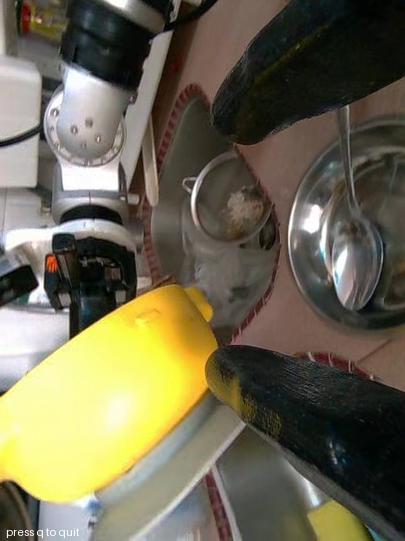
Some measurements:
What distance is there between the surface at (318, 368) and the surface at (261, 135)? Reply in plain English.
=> The estimated distance from the surface at (261, 135) to the surface at (318, 368) is 2.6 inches.
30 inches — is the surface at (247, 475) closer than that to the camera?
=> yes
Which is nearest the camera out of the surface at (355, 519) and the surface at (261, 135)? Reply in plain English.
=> Of the surface at (355, 519) and the surface at (261, 135), the lower depth value goes to the surface at (261, 135).
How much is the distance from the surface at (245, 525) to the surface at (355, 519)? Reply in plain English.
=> Straight-line distance, the surface at (245, 525) to the surface at (355, 519): 5.4 inches.
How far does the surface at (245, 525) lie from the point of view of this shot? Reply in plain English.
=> From the lens, the surface at (245, 525) is about 16.7 inches away.
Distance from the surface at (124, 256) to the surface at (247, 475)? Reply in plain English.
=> A straight line from the surface at (247, 475) to the surface at (124, 256) would be 14.7 inches long.
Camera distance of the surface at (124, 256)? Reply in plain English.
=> The camera sees the surface at (124, 256) at a depth of 9.9 inches.
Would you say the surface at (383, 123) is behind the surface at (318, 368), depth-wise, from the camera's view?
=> yes
